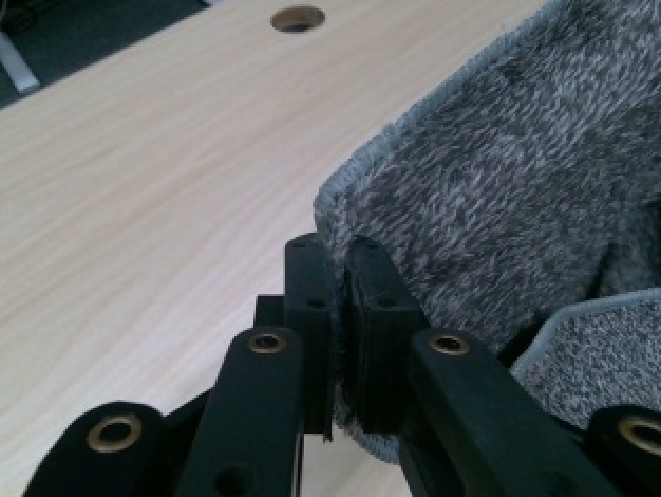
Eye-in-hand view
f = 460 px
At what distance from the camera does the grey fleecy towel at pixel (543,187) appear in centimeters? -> 17.0 cm
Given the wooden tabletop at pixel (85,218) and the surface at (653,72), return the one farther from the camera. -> the wooden tabletop at pixel (85,218)
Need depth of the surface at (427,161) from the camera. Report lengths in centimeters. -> 12.7 cm
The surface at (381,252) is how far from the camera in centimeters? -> 10.5 cm
